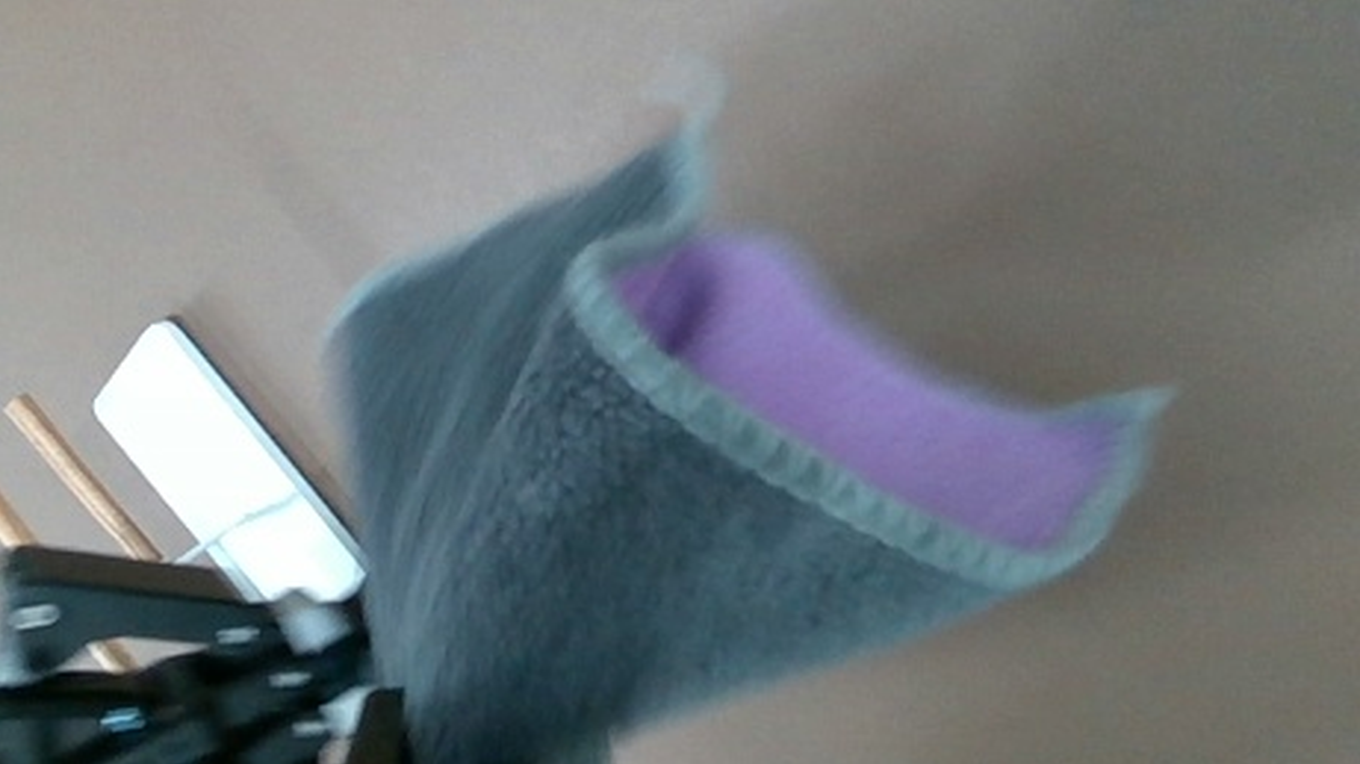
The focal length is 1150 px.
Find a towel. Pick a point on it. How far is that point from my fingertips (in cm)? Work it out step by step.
Where the fingertips would meet: pixel (448, 747), depth ≈ 16.4 cm
Towel: pixel (656, 488), depth ≈ 12.1 cm
Forward = object depth − fingertip depth = 12.1 − 16.4 = -4.3 cm
Right of the fingertips ≈ 2.5 cm
Down from the fingertips ≈ -4.3 cm
Distance = √(forward² + right² + down²) = √((-4.3)² + 2.5² + (-4.3)²) = 6.6 cm
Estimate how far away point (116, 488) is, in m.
0.75
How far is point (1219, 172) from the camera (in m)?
0.40
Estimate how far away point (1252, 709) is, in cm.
45.4
